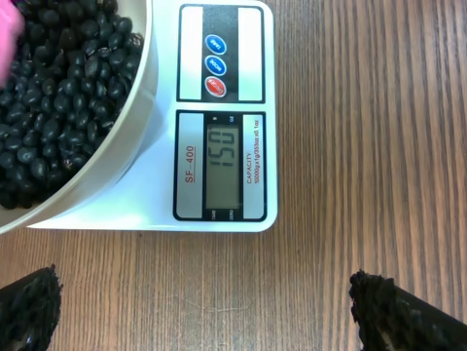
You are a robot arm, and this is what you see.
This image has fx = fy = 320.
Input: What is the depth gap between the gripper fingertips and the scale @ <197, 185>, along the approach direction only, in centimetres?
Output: 9.8 centimetres
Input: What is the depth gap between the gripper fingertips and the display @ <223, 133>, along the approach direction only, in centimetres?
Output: 11.6 centimetres
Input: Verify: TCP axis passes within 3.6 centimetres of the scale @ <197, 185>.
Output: Yes
